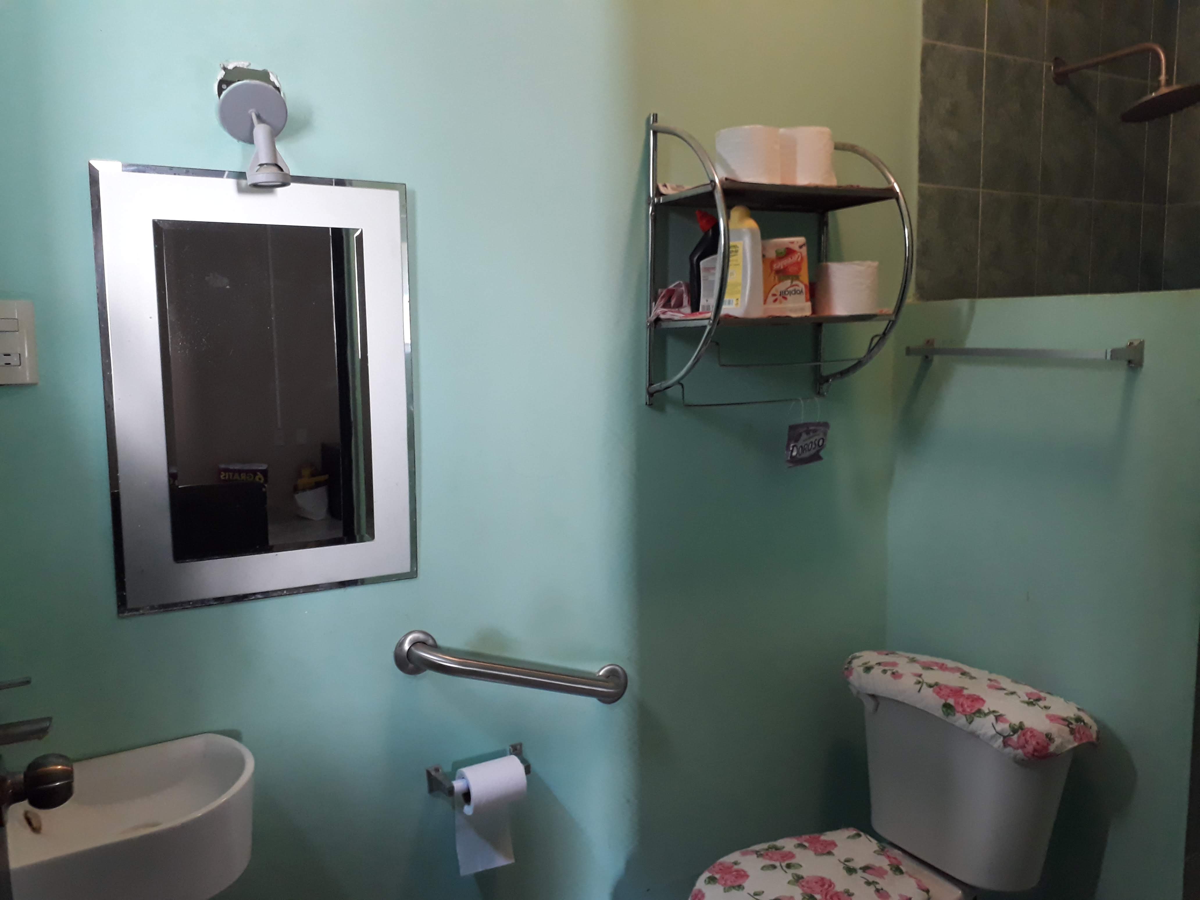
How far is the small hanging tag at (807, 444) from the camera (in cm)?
191.5
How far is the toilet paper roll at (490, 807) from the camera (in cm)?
165.2
